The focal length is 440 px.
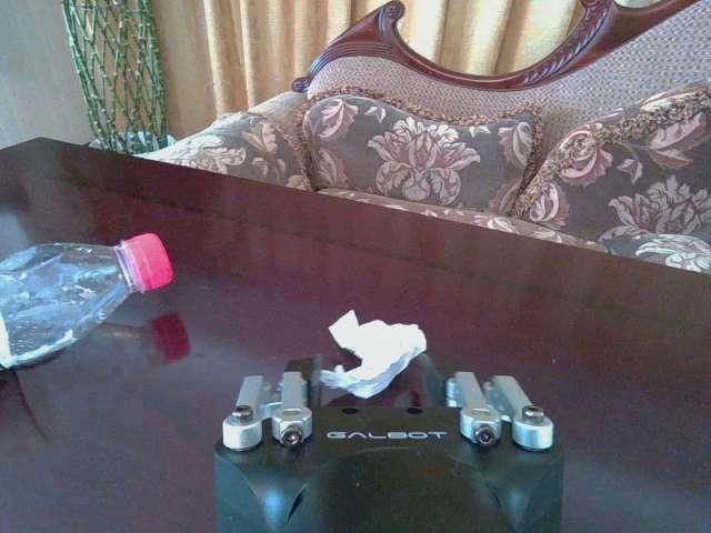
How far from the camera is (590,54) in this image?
1248mm

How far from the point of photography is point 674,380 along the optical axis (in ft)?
0.78

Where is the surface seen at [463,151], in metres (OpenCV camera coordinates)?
(0.323, -0.338, 1.242)

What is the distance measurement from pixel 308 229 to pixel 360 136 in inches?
39.09

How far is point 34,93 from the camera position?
84.93 inches

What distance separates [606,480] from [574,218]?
1.10 metres

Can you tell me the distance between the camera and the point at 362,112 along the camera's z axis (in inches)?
50.21

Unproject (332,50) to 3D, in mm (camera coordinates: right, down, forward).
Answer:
(-61, -745, 1469)

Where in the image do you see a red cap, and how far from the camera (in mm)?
(149, 262), 250 mm

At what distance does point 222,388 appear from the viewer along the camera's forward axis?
0.22m

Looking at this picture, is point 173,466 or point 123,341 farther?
point 123,341

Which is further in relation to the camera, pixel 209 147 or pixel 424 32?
pixel 424 32

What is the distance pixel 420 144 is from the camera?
49.71 inches

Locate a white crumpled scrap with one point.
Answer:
(377, 348)

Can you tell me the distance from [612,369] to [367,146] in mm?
1124

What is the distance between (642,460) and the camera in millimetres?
198

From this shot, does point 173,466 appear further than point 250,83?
No

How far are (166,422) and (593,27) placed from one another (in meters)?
1.49

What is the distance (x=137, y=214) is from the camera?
368 mm
